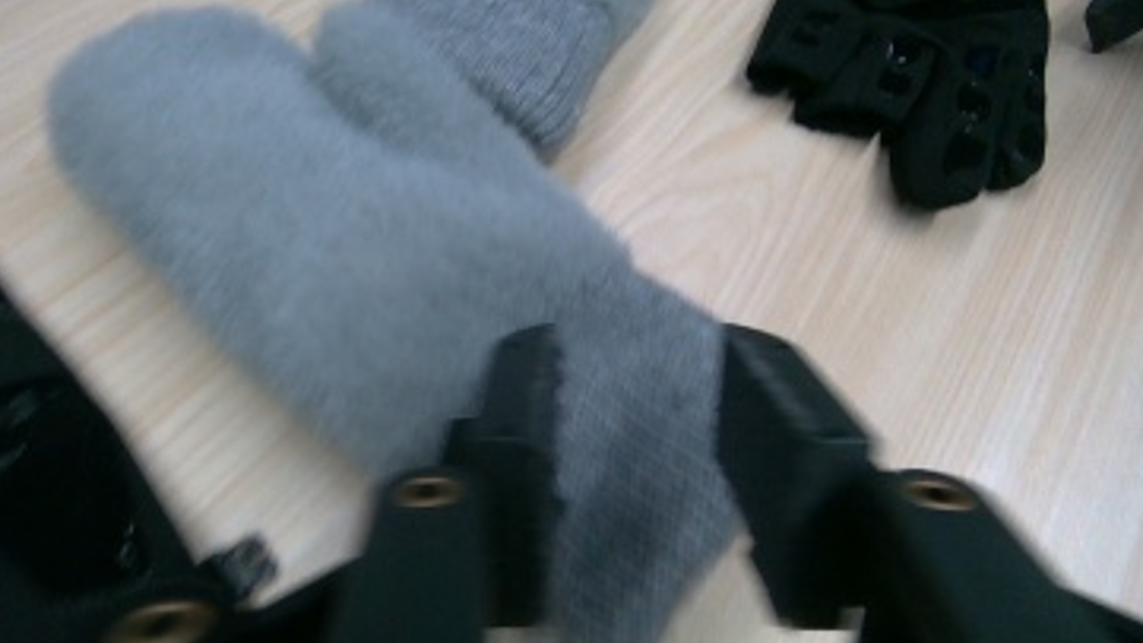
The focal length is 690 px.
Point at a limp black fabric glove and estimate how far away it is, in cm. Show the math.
Position in the image: (903, 45)
Edges: (751, 83), (1043, 83)
Span in pixels = 1043 - 751 = 292 px
Real span ≈ 9.6 cm
Distance = focal length · real span / span in pixels = 690 · 9.6 / 292 = 22.7 cm
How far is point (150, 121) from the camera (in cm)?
16.5
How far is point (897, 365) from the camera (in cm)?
18.8
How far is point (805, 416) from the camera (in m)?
0.079
